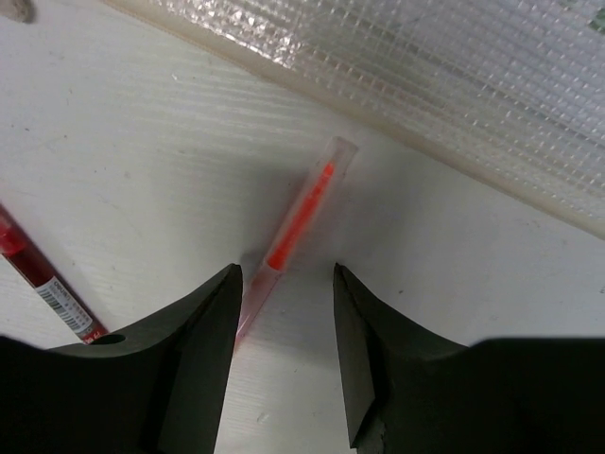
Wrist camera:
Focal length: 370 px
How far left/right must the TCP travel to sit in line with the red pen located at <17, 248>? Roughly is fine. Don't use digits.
Left one hundred fifteen millimetres.
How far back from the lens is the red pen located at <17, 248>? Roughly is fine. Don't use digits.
One hundred fifty-five millimetres.
